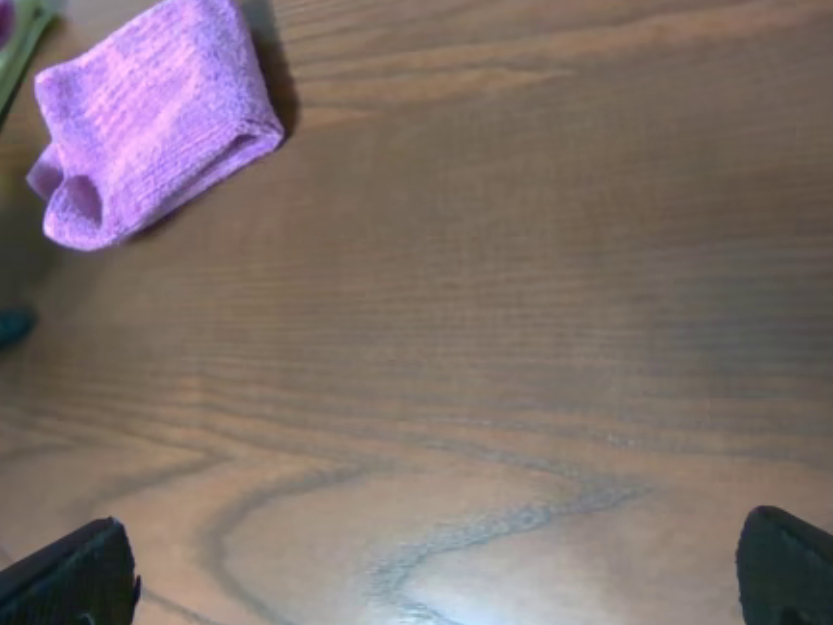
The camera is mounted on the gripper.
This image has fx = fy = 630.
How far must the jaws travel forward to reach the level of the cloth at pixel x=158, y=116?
I'd say 11.4 in.
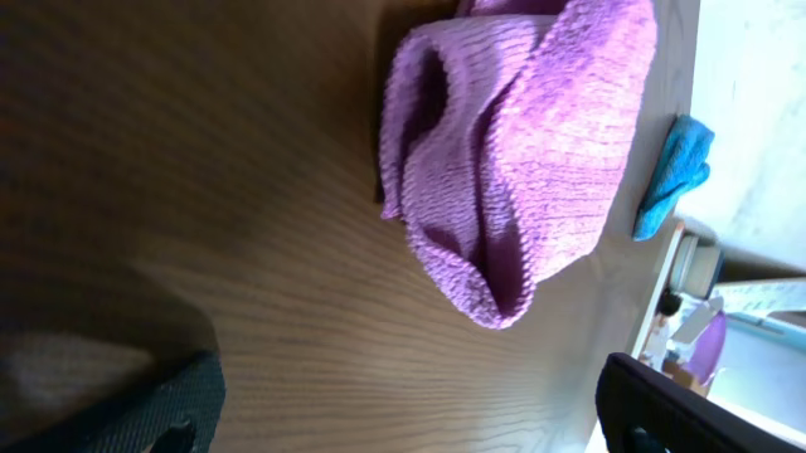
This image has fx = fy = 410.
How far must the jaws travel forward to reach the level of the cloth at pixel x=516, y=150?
I'd say 2.3 in.
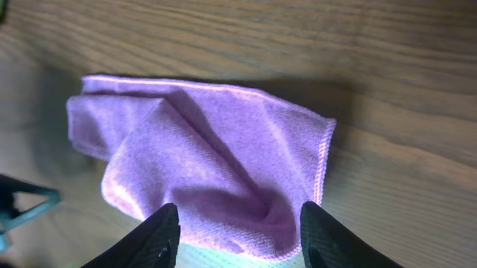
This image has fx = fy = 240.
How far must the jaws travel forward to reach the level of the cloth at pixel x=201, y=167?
I'd say 4.6 in.
